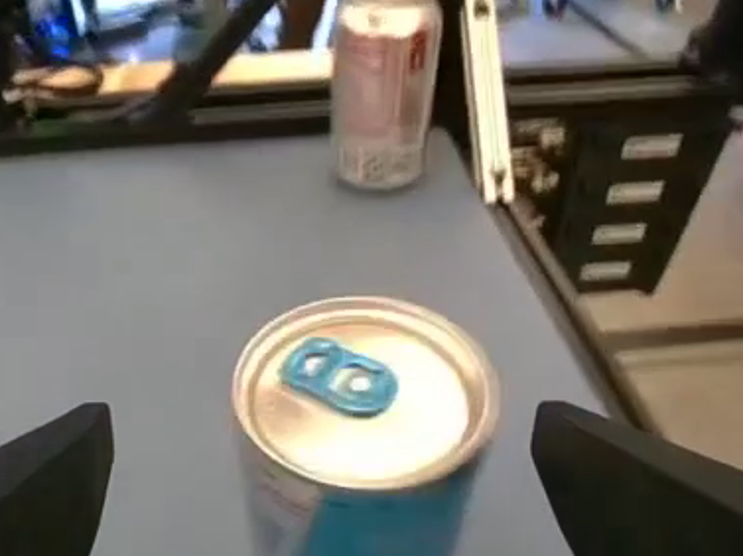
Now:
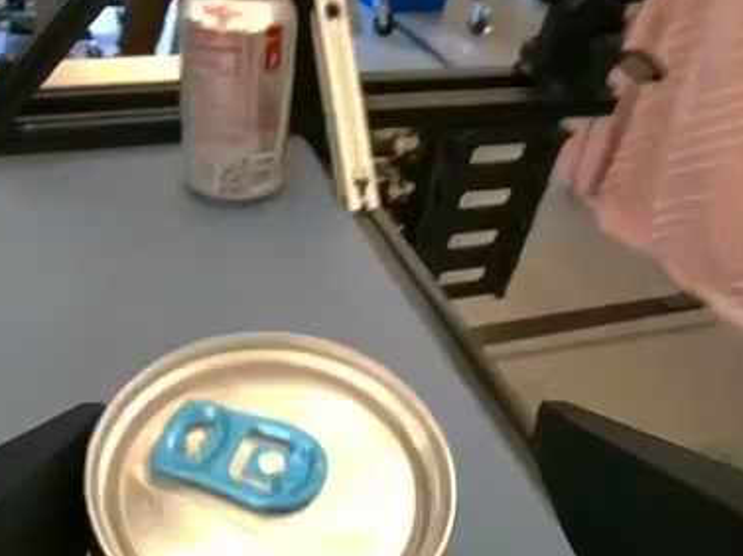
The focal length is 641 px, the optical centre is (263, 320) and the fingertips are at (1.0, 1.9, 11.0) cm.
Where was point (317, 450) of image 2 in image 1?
[393, 379]
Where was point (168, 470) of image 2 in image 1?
[290, 380]
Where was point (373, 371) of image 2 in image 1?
[446, 328]
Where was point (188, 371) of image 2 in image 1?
[314, 319]
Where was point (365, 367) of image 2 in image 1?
[440, 325]
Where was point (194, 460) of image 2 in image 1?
[308, 375]
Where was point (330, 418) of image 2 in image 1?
[407, 366]
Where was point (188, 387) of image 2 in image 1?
[313, 330]
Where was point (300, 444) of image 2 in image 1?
[383, 374]
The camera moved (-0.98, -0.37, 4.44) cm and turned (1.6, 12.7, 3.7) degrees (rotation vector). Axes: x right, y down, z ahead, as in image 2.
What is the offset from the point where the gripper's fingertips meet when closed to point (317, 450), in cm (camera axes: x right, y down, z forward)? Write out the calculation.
In image 1: (393, 379)
Lens distortion: small
Corrected for the turn = (393, 379) rotated by (-1.6, -12.7, -3.7) degrees = (253, 392)
Disparity in x = 253 − 317 = -64 px
Pixels from centre = 253 − 263 = -10 px
Depth = (focal length × move right − pixels from centre × move ahead) / disparity = (641 × (-0.98) − (-10) × 4.44) / (-64) = (-628.18 − (-44.4)) / (-64) = -583.78 / (-64) = 9.1 cm
Right of the camera = (x − centre x) × depth / focal length = (317 − 263) × 9.1 / 641 = 0.8 cm
Down from the camera = (y − centre y) × depth / focal length = (450 − 320) × 9.1 / 641 = 1.8 cm
From the fingertips = (right, down, depth) − fingertips = (0.8, 1.8, 9.1) − (1.0, 1.9, 11.0) = (-0.2, -0.1, -1.9) cm
Would closing now pinch that exact spot? yes
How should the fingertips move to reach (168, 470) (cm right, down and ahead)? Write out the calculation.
In image 1: (290, 380)
Lens distortion: small
Corrected for the turn = (290, 380) rotated by (-1.6, -12.7, -3.7) degrees = (151, 402)
Disparity in y = 402 − 470 = -68 px
Pixels from centre = 402 − 320 = 82 px
Depth = (focal length × move down − pixels from centre × move ahead) / disparity = (641 × (-0.37) − 82 × 4.44) / (-68) = (-237.17 − 364.08) / (-68) = -601.25 / (-68) = 8.8 cm
Right of the camera = (x − centre x) × depth / focal length = (168 − 263) × 8.8 / 641 = -1.3 cm
Down from the camera = (y − centre y) × depth / focal length = (470 − 320) × 8.8 / 641 = 2.1 cm
From the fingertips = (right, down, depth) − fingertips = (-1.3, 2.1, 8.8) − (1.0, 1.9, 11.0) = (-2.3, 0.2, -2.2) cm
Would closing now pinch that exact spot? maybe
